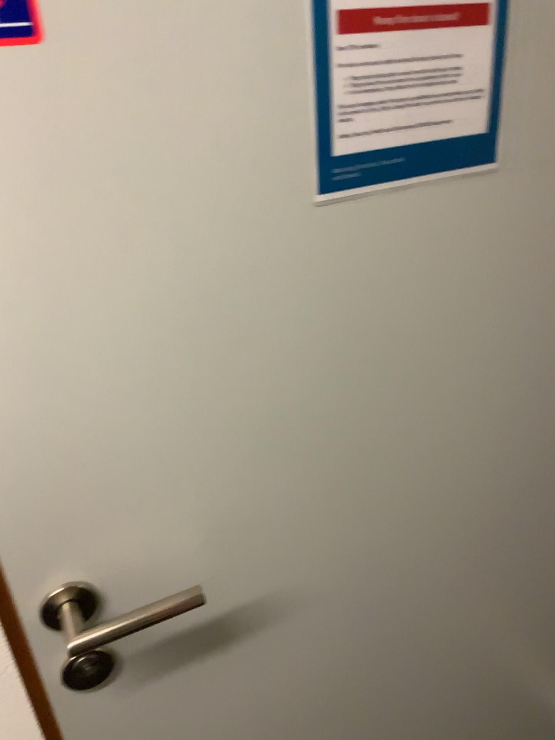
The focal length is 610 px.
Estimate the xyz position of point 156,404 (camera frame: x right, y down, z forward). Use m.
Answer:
(-0.11, 0.04, 0.54)

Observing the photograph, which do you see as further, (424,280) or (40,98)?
(424,280)

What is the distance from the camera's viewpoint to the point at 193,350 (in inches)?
21.3

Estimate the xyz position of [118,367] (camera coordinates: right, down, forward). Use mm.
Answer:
(-132, 4, 514)

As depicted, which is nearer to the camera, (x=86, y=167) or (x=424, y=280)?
(x=86, y=167)

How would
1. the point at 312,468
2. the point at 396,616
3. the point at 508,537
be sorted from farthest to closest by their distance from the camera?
the point at 508,537
the point at 396,616
the point at 312,468

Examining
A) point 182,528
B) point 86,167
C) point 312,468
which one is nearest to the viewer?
point 86,167

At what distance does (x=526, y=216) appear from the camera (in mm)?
648

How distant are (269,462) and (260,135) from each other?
314mm

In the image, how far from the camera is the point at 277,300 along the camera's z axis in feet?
1.85

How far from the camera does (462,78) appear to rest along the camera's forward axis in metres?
0.56

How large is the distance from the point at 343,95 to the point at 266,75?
8 centimetres

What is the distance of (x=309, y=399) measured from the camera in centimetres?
62

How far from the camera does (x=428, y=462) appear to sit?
74 cm

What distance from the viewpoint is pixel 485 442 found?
77cm

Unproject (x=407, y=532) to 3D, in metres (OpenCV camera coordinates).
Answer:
(0.16, 0.21, 0.77)

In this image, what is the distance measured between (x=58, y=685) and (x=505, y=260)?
63cm

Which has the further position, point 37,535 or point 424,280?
point 424,280

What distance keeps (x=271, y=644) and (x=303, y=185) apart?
1.75ft

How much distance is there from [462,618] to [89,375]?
2.27 ft

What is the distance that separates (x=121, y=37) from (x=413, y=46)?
0.81ft

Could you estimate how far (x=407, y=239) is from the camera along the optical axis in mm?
604

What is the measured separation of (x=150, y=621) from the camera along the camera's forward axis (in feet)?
2.07
